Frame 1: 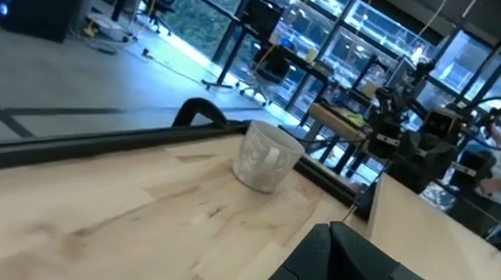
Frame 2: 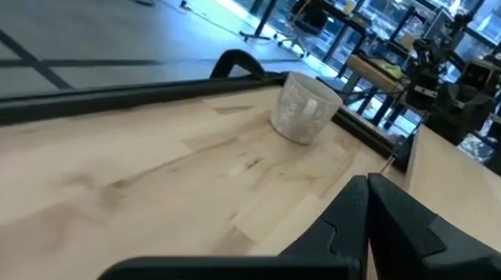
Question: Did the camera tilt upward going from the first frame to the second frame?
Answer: No.

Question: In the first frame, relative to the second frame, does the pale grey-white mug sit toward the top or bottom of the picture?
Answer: Bottom.

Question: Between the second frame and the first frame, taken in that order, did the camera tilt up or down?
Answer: Up.

